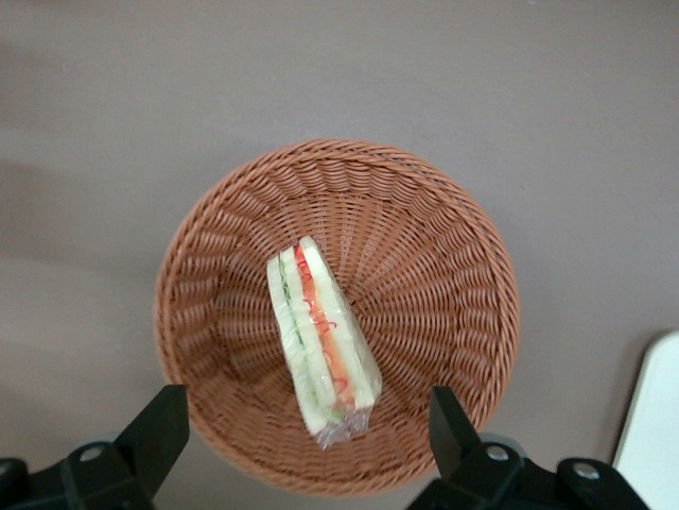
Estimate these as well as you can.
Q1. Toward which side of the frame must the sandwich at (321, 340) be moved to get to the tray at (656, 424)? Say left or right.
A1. right

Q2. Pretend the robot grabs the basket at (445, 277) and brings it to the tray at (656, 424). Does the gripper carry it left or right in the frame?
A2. right

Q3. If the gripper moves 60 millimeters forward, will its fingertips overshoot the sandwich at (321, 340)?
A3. No.

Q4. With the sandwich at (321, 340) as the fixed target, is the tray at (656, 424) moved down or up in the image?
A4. up

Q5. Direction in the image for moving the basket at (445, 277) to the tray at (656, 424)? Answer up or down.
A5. down

